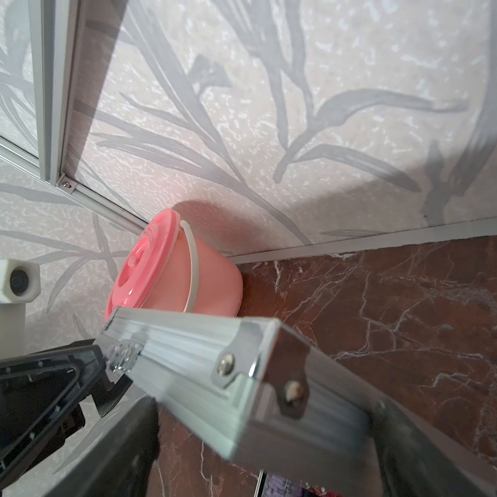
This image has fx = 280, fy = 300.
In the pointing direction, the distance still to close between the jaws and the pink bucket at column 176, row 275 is 306 millimeters.
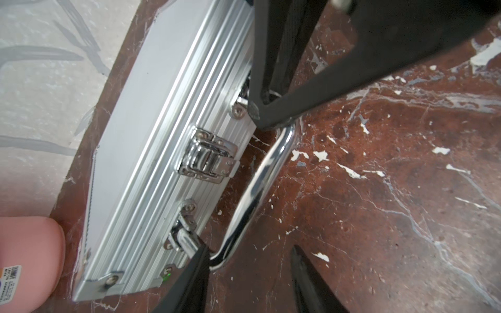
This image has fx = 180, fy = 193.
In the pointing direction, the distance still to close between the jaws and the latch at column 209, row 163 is 39 millimeters.
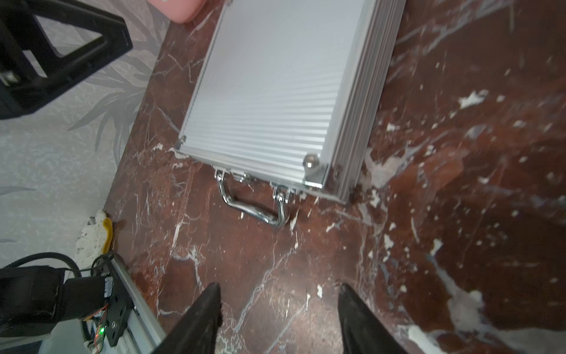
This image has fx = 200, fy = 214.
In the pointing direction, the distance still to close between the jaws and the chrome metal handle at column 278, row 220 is 105 millimeters.
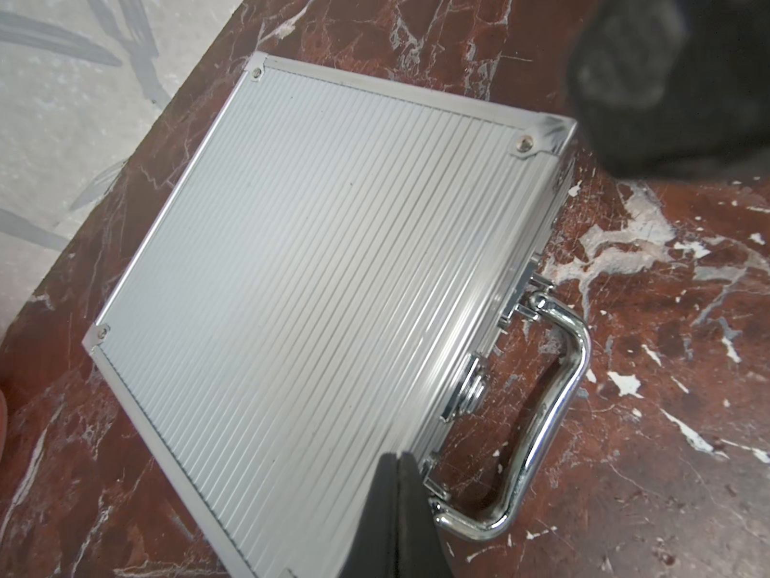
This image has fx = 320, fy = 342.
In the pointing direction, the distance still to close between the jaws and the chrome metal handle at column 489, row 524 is 24 millimeters.
